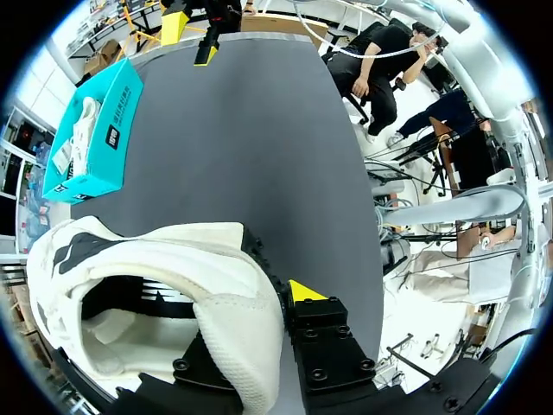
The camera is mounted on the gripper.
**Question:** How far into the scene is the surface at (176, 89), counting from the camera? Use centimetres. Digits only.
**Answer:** 42.0

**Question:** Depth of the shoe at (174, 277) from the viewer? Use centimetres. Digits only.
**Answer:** 6.6

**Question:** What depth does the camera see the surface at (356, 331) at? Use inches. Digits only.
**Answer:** 16.1

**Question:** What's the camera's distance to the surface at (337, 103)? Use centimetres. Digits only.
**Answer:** 49.1

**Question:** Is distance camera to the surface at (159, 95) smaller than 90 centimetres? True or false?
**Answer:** true

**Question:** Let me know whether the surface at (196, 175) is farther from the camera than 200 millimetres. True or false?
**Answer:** true

